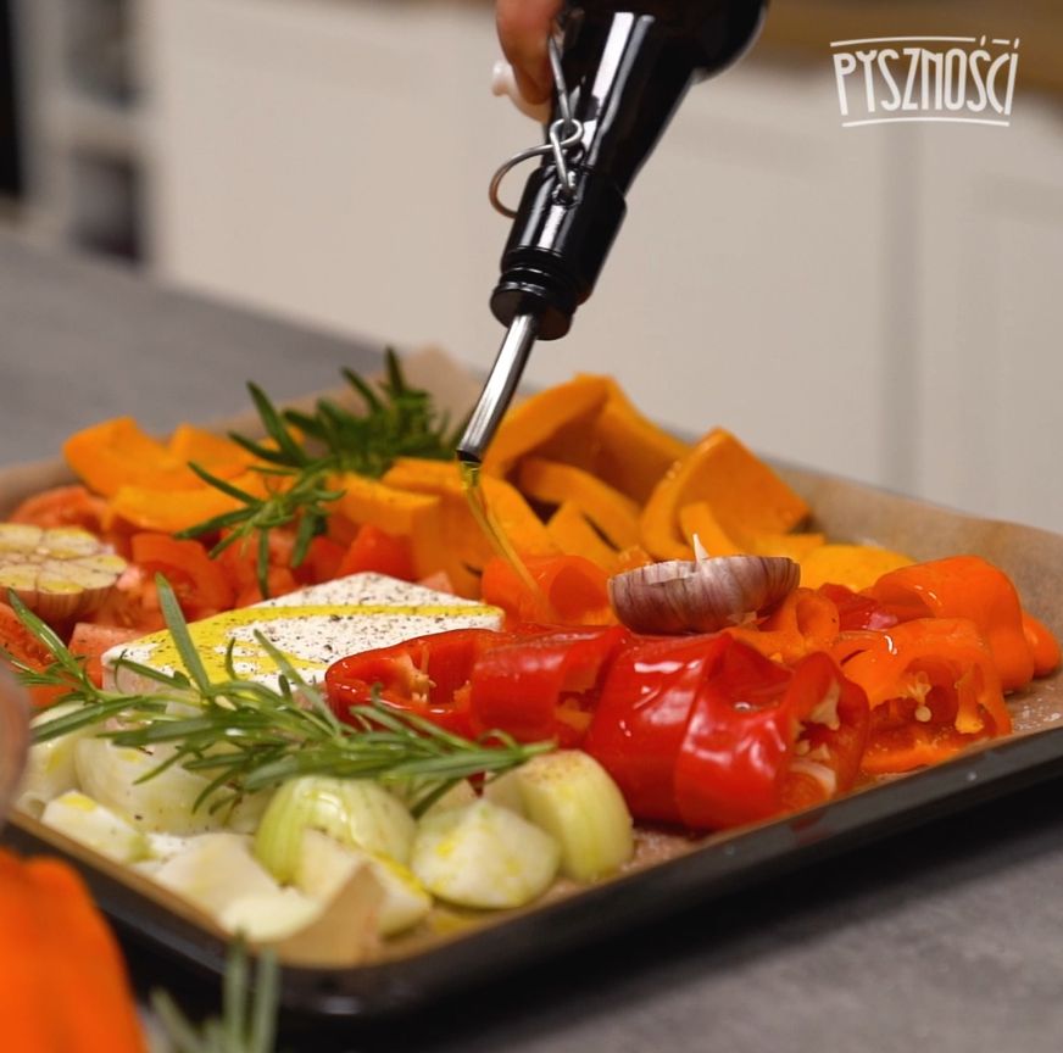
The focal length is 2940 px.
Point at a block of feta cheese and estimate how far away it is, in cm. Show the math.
Pixel: (305, 629)
Edges: (104, 666), (495, 607)
Apparent size = √((495 − 104)² + (666 − 607)²) = 395 px
Physical size ≈ 10.9 cm
Distance from the camera = focal length × physical size / apparent size = 2940 × 10.9 / 395 = 81.1 cm
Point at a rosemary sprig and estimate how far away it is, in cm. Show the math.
Pixel: (260, 723)
Edges: (18, 675), (549, 748)
Apparent size = √((549 − 18)² + (748 − 675)²) = 536 px
Physical size ≈ 12.8 cm
Distance from the camera = focal length × physical size / apparent size = 2940 × 12.8 / 536 = 70.2 cm
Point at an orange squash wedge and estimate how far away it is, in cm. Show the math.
Pixel: (722, 491)
Edges: (643, 512), (784, 483)
Apparent size = √((784 − 643)² + (512 − 483)²) = 144 px
Physical size ≈ 4.5 cm
Distance from the camera = focal length × physical size / apparent size = 2940 × 4.5 / 144 = 91.9 cm
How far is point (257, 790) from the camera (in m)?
0.70
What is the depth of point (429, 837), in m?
0.69
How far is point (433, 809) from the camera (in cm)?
69.9
